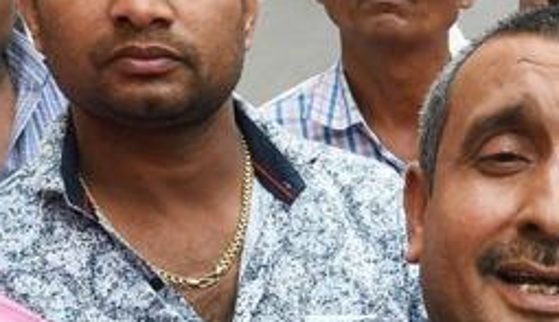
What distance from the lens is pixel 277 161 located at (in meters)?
2.54

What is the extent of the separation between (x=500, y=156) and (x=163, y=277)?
2.25ft

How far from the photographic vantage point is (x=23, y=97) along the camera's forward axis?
383 centimetres

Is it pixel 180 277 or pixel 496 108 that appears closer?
pixel 496 108

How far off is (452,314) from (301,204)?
0.69 m

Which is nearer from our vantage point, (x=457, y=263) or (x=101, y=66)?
(x=457, y=263)

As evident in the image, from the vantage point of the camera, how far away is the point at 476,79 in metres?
1.94

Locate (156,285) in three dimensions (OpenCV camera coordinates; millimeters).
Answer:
(-187, 190, 2308)

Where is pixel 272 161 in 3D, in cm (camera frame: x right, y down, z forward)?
(-1, 0, 254)

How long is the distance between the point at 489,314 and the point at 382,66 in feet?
5.93

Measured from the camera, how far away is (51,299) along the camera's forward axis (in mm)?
2269

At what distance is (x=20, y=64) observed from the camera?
3.95 meters

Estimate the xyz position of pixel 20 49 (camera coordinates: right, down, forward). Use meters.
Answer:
(-0.68, -0.30, 3.99)

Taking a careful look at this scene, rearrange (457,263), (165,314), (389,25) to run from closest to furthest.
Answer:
(457,263)
(165,314)
(389,25)

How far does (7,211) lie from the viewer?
2.36 meters

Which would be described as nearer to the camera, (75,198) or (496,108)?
(496,108)

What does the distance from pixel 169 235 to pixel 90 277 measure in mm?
170

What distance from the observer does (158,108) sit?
7.78 feet

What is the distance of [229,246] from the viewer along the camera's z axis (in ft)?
7.97

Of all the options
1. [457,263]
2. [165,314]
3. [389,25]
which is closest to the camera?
[457,263]

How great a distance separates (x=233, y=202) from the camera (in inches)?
98.4

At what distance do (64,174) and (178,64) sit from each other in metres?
0.25

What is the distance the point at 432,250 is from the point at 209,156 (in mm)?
701
